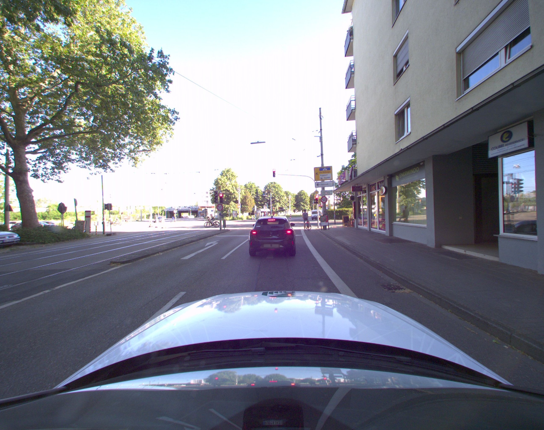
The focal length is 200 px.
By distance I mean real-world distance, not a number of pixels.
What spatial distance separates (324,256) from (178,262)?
192 inches

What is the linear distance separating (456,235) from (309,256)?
5093 millimetres

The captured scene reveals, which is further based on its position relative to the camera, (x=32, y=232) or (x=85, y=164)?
(x=85, y=164)

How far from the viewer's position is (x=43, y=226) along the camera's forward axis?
1487 cm

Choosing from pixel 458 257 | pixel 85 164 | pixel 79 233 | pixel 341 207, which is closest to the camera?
pixel 458 257

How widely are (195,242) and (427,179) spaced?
11.0m

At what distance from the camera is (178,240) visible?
1113 cm

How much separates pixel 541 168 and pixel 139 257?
10533 mm

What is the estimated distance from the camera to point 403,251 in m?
6.68

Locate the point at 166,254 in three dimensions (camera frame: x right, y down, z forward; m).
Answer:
(-4.22, 1.57, 7.84)

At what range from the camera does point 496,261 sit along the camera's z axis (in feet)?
16.2

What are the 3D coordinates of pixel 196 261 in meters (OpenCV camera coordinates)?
(-2.59, 1.54, 6.64)

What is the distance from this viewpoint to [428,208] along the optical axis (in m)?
7.33

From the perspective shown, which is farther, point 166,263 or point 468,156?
point 468,156

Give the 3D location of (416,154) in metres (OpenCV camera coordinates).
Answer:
(4.75, -1.97, 6.85)

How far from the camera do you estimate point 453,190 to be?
698 centimetres

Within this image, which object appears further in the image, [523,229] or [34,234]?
[34,234]

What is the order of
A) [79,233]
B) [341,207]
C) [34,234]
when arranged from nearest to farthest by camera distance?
[34,234], [79,233], [341,207]

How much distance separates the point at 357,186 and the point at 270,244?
9316mm

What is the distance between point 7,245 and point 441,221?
2162cm

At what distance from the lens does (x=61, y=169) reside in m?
17.1

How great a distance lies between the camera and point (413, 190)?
956 centimetres

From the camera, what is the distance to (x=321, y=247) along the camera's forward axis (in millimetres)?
8908
